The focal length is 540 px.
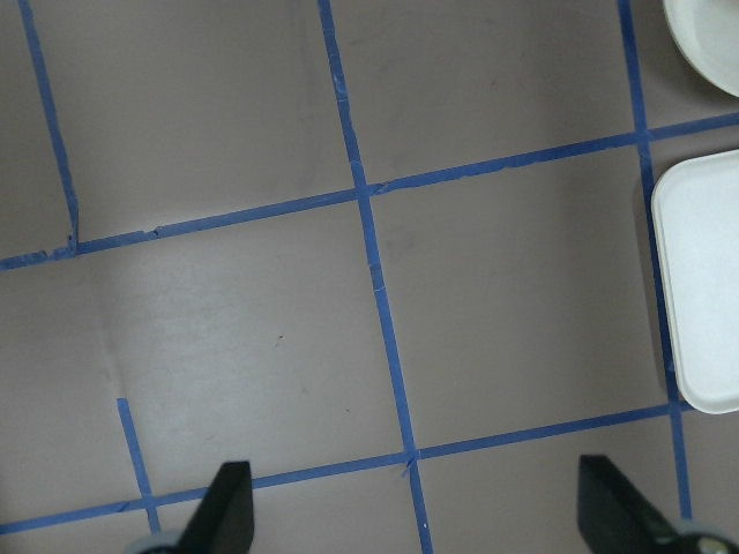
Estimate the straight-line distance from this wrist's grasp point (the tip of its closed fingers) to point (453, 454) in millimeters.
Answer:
349

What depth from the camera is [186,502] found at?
0.496 m

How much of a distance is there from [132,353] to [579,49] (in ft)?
1.516

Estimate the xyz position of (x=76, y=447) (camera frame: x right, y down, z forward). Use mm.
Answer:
(-270, 156, 490)

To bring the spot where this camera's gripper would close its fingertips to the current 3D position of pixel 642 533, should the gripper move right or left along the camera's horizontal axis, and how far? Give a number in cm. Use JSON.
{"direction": "right", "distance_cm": 4.4}

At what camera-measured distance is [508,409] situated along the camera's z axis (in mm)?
481

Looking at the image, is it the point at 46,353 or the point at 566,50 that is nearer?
the point at 566,50

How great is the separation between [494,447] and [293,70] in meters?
0.372

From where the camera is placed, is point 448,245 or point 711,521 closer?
point 448,245

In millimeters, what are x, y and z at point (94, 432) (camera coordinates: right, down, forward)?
(-253, 142, 488)

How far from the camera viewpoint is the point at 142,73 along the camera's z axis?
44.6 cm

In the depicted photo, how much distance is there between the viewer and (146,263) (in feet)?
1.531

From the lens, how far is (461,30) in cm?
43.9

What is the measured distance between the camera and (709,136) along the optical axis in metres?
0.447

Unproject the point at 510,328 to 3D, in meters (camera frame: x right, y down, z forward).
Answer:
(0.122, 0.045, 0.471)

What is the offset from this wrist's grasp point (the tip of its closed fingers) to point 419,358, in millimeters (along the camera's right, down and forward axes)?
(31, 15, 316)

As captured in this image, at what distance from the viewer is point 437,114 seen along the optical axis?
0.448 metres

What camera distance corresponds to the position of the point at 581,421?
48.2 cm

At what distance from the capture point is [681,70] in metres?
0.440

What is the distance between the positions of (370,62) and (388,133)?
5.9 centimetres

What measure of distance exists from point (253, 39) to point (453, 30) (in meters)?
0.164

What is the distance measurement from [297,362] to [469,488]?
19.5 centimetres

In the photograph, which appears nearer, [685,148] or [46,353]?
[685,148]

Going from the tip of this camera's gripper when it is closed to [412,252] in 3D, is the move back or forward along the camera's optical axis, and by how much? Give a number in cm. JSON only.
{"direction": "forward", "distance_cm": 30.4}

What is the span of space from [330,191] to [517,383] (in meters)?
0.236
